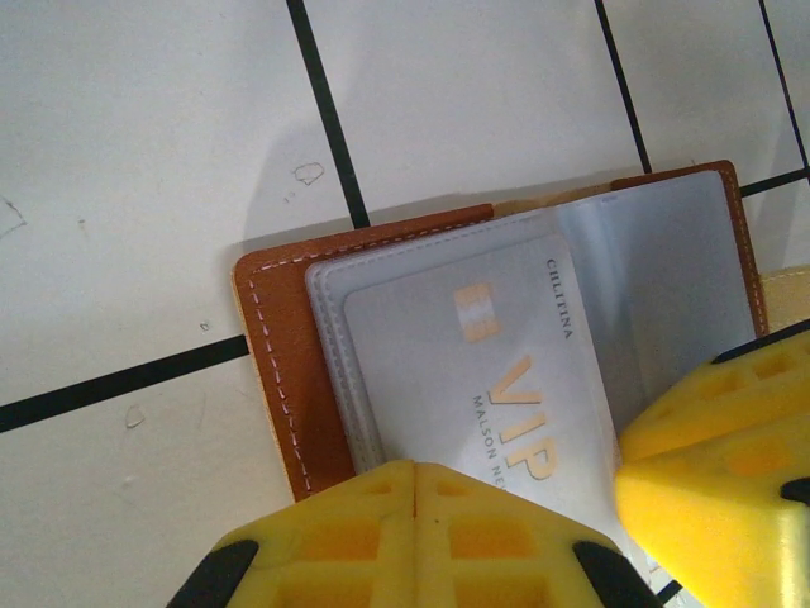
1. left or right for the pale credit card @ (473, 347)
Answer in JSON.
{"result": "right"}
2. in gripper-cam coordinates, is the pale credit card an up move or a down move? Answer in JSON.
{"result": "up"}
